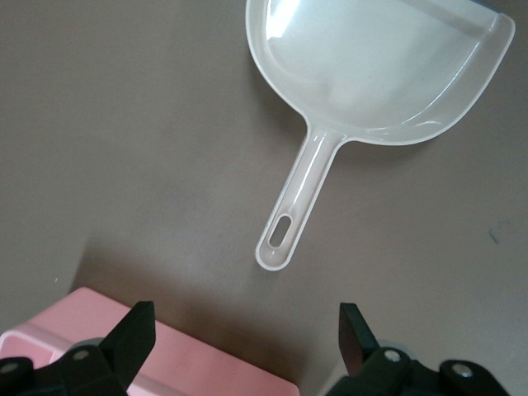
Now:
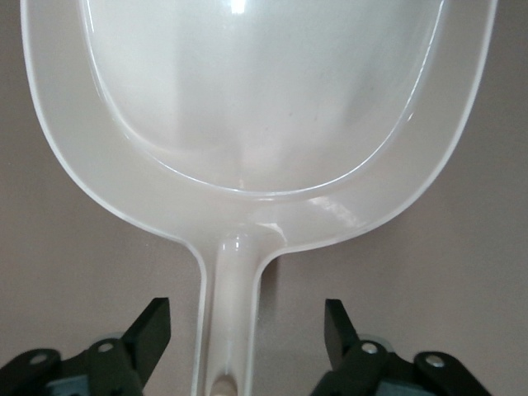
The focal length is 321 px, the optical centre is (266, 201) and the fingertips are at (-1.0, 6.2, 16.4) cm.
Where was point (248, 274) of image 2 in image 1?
[329, 147]
